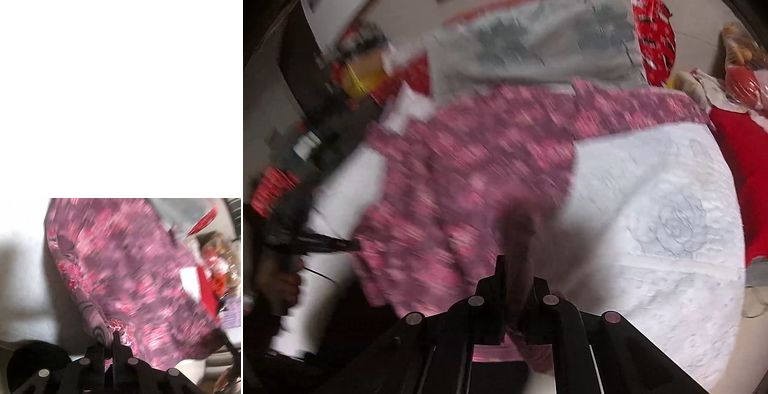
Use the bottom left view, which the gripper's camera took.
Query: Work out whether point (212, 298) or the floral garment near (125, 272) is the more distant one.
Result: Point (212, 298).
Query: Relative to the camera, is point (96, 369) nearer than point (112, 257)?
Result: Yes.
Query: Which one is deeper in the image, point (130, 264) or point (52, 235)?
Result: Point (130, 264).
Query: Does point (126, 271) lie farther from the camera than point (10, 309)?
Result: Yes.
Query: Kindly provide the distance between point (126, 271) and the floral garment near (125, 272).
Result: Approximately 3 millimeters.
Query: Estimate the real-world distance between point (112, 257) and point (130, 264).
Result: Approximately 35 millimeters.
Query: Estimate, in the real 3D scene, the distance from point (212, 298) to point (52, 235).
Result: Approximately 986 millimeters.
